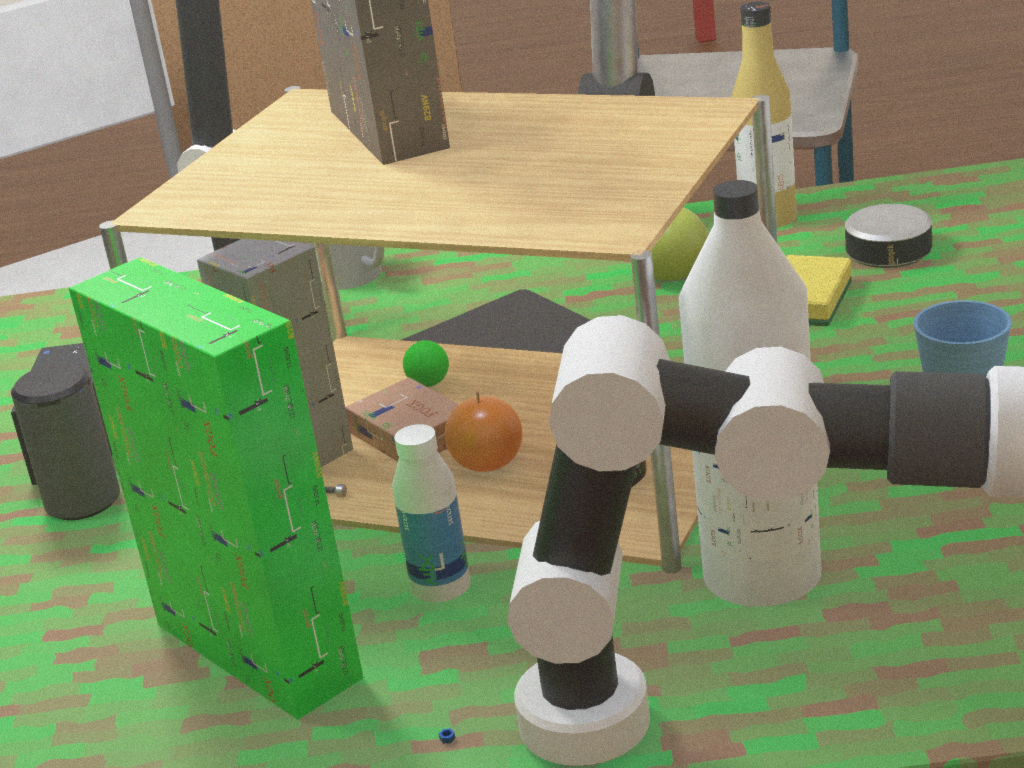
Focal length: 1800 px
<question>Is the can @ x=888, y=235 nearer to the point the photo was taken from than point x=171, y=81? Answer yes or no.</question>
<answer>yes</answer>
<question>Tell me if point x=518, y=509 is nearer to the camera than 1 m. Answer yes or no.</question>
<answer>no</answer>
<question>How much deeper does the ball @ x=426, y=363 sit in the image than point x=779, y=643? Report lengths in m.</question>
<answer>The ball @ x=426, y=363 is farther by 0.36 m.</answer>
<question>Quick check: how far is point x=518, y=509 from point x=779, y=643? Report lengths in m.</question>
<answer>Looks like 0.27 m.</answer>
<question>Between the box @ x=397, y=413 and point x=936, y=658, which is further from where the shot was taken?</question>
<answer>The box @ x=397, y=413, by depth.</answer>
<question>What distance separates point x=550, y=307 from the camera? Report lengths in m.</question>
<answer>Its depth is about 1.79 m.</answer>
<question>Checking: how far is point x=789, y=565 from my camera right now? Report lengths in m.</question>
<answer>The depth is 1.30 m.</answer>
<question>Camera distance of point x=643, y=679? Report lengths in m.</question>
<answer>Close to 1.20 m.</answer>
